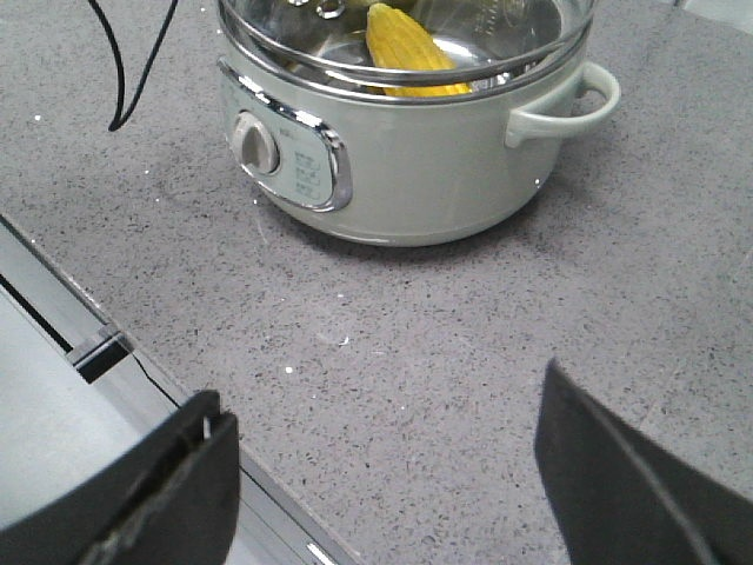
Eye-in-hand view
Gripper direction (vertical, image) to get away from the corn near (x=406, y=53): down.
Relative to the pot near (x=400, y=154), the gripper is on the left.
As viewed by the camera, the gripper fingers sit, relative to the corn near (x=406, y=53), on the left.
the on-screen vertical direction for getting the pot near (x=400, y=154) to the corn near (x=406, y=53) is up
